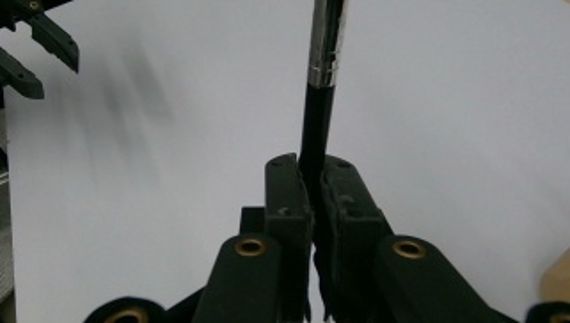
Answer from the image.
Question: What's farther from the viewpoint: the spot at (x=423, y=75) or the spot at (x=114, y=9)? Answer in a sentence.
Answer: Of the spot at (x=423, y=75) and the spot at (x=114, y=9), the one sitting further away is the spot at (x=114, y=9).

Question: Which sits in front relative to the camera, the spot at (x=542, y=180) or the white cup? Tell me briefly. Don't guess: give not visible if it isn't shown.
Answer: not visible

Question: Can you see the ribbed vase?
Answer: No

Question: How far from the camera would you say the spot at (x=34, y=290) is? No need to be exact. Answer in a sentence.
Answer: Measured from the camera, the spot at (x=34, y=290) is 260 mm away.

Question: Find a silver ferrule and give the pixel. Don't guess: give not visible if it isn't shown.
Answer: (x=329, y=31)

